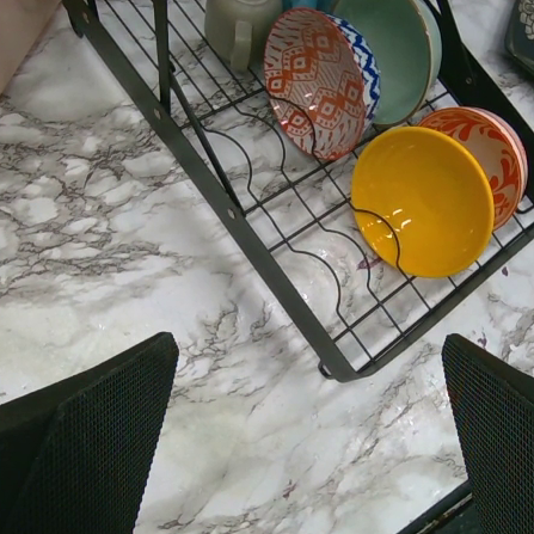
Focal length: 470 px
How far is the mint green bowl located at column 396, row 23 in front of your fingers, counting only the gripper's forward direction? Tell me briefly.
12.9in or so.
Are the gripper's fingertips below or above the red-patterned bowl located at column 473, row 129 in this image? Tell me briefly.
In the image, the gripper's fingertips are below the red-patterned bowl located at column 473, row 129.
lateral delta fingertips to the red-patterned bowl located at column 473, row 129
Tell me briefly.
Approximately 4.7in right.
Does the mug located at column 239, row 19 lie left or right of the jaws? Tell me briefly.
Easy: left.
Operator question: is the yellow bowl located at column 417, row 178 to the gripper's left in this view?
no
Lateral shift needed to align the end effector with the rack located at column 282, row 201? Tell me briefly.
Approximately 1.4in left.
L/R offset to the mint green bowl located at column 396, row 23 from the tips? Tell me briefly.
Something like 2.4in right.
